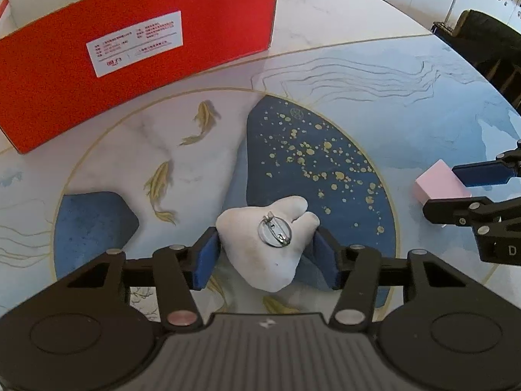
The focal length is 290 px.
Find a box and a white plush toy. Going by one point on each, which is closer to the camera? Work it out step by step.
Box: at (81, 40), depth ≈ 16.7 cm
White plush toy: at (268, 268), depth ≈ 13.6 cm
Comparison: 13.6 < 16.7
Answer: white plush toy
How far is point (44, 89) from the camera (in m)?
0.172
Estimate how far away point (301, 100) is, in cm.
25.6
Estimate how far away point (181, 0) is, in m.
0.195
